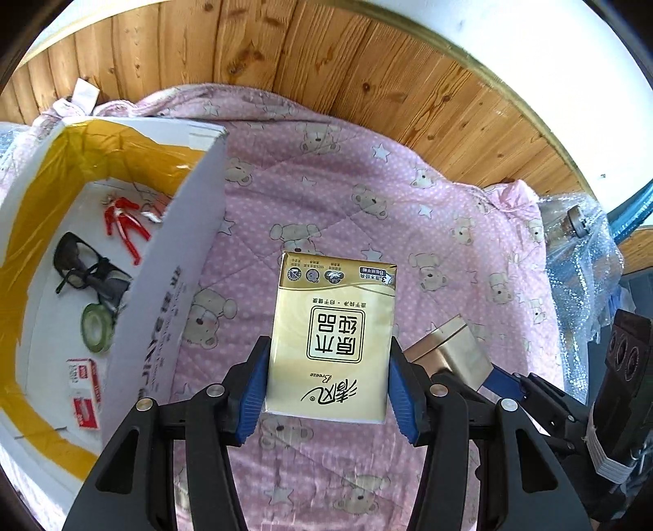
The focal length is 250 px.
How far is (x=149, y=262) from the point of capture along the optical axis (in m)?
0.112

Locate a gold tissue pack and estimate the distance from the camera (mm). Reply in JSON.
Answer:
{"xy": [333, 335], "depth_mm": 101}

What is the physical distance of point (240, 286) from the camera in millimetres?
241

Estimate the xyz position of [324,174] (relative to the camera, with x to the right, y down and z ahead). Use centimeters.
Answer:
(-0.3, -14.0, 32.4)

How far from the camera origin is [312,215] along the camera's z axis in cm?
29.5

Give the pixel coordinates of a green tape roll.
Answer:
(96, 331)

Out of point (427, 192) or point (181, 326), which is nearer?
point (181, 326)

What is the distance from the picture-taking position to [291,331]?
0.103 meters

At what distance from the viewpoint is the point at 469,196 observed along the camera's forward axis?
41.5cm

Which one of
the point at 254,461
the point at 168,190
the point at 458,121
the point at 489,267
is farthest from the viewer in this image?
the point at 489,267

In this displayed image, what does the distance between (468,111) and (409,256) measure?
0.254 metres

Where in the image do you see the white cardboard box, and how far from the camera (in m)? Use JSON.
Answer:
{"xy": [180, 253], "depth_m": 0.154}

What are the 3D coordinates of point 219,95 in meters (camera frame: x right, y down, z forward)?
(-0.149, -0.253, 0.259)

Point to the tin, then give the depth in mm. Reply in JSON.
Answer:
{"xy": [453, 351], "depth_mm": 138}

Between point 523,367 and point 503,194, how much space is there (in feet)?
1.103

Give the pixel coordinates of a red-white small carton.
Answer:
(84,392)

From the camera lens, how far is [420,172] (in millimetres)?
361

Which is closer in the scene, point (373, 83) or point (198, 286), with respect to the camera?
point (198, 286)

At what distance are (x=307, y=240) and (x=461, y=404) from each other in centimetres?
24.1

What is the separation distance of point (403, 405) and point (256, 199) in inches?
10.51

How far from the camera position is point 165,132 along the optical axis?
6.09 inches

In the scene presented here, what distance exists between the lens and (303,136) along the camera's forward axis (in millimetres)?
299
